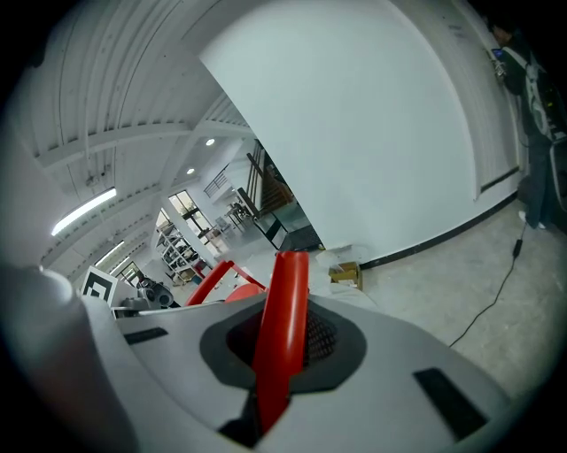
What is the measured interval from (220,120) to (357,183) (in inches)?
121.79

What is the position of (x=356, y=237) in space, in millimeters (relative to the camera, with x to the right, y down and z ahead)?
(541, 62, 991)

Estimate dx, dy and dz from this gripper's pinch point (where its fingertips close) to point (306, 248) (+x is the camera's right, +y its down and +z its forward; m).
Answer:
(0.251, 0.192, 1.650)

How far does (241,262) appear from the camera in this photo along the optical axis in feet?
9.901

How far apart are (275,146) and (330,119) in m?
0.384

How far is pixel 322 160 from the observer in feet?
2.598

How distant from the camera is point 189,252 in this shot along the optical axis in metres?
3.823

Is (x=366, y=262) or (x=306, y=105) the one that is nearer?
(x=306, y=105)

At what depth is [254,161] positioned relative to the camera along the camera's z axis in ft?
19.047

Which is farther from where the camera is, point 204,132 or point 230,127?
point 230,127

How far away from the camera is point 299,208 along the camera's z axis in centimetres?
296.3

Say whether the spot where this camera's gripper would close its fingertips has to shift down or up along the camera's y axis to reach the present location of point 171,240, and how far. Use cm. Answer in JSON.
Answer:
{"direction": "down", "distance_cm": 25.2}

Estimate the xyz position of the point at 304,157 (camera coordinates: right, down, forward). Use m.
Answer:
(0.109, -0.468, 0.813)

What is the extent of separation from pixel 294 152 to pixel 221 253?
3.683 meters

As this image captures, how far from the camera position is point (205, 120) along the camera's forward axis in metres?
1.905

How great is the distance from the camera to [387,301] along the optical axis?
79.1 cm

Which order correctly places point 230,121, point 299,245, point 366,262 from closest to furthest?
1. point 366,262
2. point 299,245
3. point 230,121

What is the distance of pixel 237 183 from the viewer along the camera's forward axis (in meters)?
4.470

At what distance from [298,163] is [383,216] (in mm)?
705

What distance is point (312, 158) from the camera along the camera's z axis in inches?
31.65

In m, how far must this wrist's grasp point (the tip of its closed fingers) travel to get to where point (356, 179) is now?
0.902

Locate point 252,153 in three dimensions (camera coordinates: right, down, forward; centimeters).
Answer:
(-169.2, -373.7, 598.2)

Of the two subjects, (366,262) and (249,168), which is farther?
(249,168)

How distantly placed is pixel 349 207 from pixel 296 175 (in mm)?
433

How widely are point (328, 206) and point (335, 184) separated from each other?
166mm

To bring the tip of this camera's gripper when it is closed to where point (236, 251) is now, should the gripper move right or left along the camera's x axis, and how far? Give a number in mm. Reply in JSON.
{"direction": "left", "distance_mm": 1250}

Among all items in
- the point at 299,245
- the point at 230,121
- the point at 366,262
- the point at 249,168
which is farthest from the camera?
the point at 249,168
